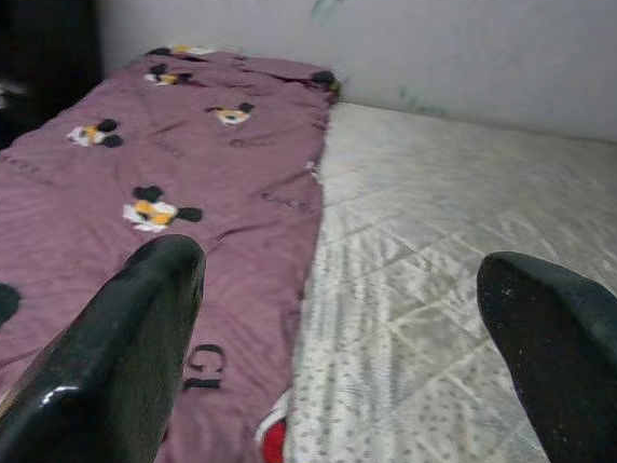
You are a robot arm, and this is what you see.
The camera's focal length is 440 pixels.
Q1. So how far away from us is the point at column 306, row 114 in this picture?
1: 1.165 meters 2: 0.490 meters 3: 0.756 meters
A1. 1

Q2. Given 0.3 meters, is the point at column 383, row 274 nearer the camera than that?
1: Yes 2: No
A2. 2

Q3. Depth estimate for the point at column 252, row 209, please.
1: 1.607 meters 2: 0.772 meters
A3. 2

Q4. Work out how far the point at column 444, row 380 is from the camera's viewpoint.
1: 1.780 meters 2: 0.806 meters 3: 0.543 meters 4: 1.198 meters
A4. 3

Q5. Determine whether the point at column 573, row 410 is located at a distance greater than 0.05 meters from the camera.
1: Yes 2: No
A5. 1

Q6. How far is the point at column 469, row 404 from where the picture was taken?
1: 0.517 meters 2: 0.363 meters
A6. 1

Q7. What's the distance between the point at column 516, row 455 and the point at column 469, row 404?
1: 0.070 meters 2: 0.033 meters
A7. 1

